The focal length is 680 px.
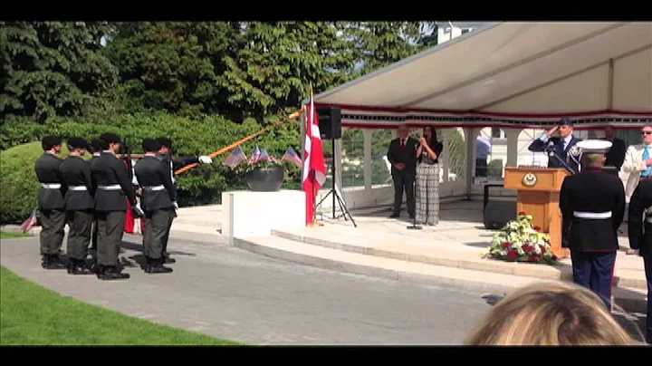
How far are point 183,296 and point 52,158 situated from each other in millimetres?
2203

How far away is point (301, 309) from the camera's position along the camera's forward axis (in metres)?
6.43

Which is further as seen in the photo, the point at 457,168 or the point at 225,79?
the point at 225,79

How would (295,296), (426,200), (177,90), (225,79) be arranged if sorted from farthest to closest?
1. (225,79)
2. (177,90)
3. (426,200)
4. (295,296)

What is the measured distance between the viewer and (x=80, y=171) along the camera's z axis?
7613 millimetres

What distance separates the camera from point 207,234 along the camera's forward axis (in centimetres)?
1098

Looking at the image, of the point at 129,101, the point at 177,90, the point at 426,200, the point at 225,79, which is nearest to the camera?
the point at 426,200

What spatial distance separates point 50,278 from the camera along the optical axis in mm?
6574

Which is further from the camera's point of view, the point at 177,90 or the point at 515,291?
the point at 177,90

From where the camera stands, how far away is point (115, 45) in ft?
44.3

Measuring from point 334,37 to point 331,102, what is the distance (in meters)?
12.4

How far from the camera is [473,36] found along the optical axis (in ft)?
28.8

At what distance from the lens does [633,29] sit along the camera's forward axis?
10.3m

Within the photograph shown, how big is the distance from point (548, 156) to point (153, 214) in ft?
16.3

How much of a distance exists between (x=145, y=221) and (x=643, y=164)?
610 cm

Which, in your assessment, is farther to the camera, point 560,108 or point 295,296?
point 560,108

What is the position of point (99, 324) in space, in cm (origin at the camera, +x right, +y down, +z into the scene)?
(-168, 105, 503)

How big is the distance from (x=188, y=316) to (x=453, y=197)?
444 inches

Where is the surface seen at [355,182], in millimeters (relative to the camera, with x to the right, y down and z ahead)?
(567, -9, 13070)

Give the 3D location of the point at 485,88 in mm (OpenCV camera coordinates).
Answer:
(3148, -1864, 13367)

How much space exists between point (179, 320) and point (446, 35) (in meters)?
27.9

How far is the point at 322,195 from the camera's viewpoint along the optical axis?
12312mm

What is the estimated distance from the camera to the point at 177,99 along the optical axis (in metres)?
18.2
